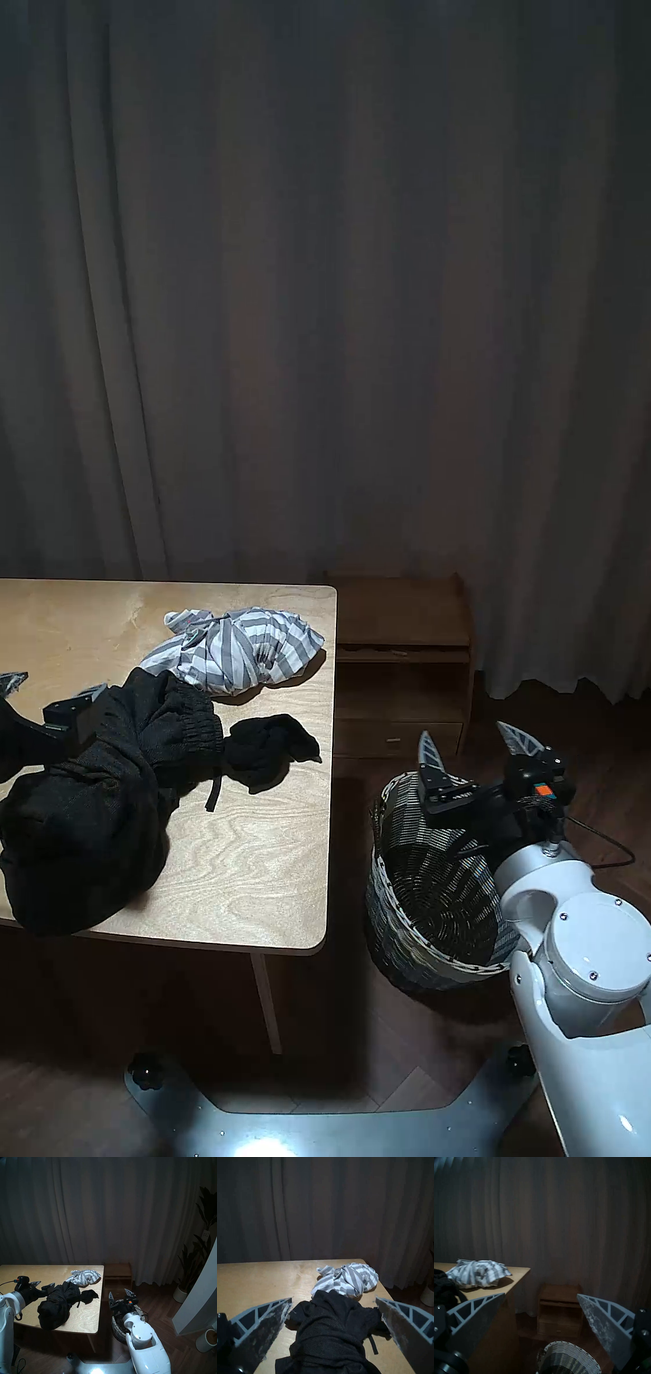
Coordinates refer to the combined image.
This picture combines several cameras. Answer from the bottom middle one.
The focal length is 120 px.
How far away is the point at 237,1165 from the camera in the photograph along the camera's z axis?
0.685 m

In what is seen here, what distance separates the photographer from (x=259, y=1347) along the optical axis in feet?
0.221

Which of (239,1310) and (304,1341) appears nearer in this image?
(304,1341)

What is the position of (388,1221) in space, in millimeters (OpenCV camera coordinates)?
(607, -430, 1076)

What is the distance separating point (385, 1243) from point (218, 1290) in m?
1.325

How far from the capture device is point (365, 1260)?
129.2cm

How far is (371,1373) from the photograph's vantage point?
0.466 feet

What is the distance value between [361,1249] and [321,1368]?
3.847ft

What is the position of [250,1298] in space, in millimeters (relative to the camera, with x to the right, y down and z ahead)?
(-257, 109, 396)

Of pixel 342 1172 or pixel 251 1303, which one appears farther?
pixel 342 1172

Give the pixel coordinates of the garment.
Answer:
(327,1329)

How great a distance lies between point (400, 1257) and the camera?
1254mm

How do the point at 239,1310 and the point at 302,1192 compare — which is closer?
the point at 239,1310

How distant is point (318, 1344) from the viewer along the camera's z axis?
174mm

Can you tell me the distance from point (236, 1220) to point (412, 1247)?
173.8 cm

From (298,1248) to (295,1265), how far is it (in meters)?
0.553

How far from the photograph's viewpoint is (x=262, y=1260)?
3.601 feet

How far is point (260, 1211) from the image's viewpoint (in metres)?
0.891
